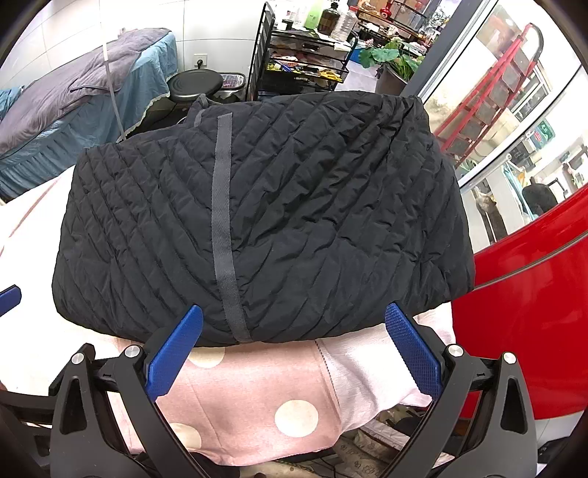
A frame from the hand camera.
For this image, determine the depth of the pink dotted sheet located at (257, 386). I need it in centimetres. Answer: 29 cm
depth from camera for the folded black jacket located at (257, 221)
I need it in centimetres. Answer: 19 cm
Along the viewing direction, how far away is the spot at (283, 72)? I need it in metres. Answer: 0.74 m
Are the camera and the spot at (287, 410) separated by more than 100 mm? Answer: Yes
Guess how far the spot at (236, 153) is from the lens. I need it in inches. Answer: 7 in
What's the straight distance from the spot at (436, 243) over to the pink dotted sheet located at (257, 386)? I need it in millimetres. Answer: 311 mm
